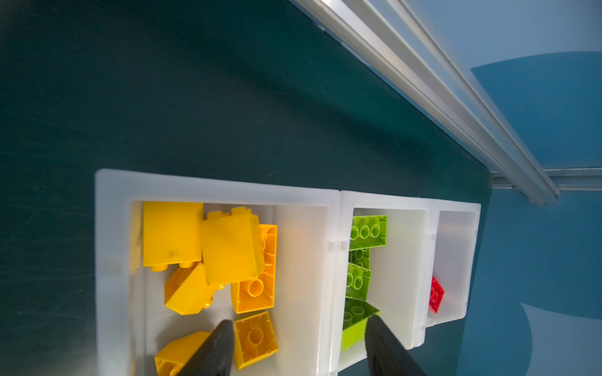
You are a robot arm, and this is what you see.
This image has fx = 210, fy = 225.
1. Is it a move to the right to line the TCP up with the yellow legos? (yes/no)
no
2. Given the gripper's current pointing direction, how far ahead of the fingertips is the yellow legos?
~4.6 centimeters
